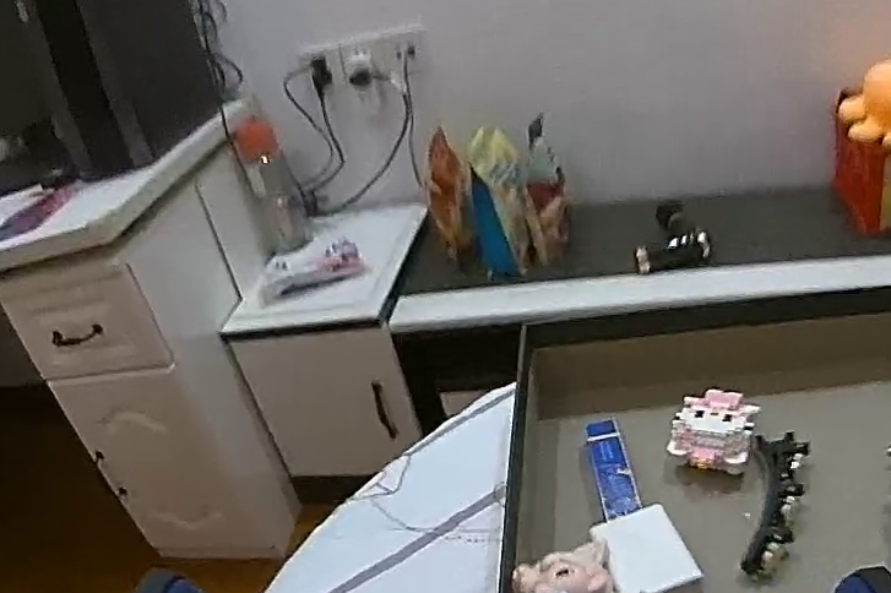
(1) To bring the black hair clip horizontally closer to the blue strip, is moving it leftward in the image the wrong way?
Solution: no
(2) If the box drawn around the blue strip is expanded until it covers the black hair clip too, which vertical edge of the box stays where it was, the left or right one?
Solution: left
